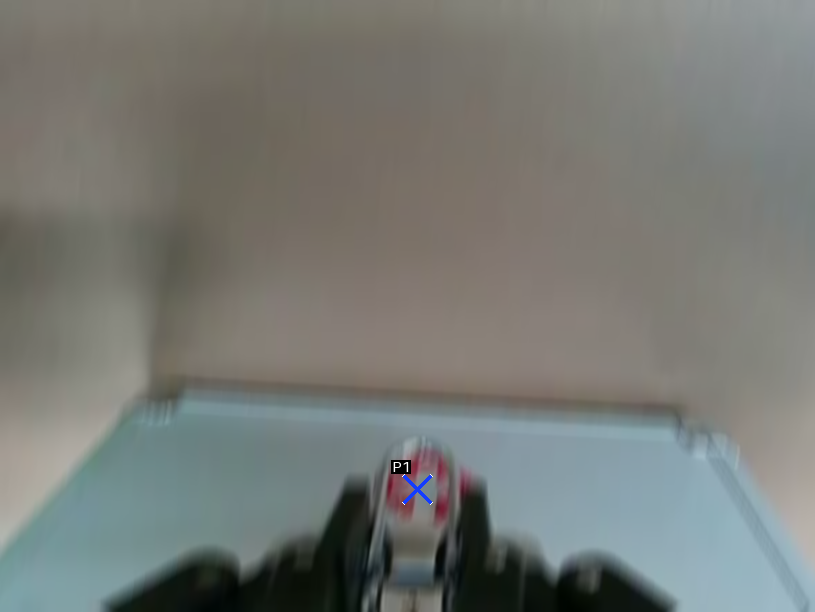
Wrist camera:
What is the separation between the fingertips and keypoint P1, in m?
0.022
